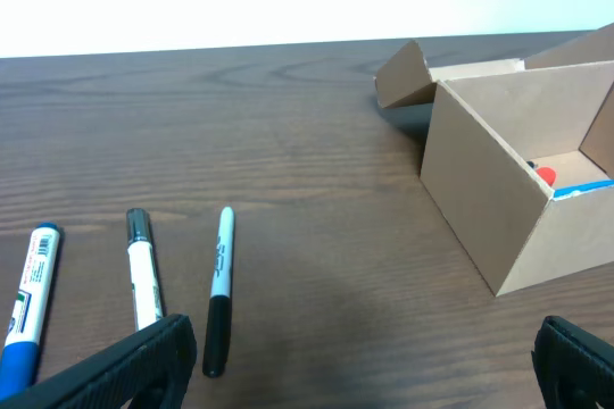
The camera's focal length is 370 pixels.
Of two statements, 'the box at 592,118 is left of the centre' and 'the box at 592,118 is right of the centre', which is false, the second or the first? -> the first
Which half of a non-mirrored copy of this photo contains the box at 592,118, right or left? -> right
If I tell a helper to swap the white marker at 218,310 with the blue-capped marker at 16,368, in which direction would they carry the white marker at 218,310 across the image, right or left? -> left
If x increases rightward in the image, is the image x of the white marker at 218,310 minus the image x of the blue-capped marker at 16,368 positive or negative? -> positive
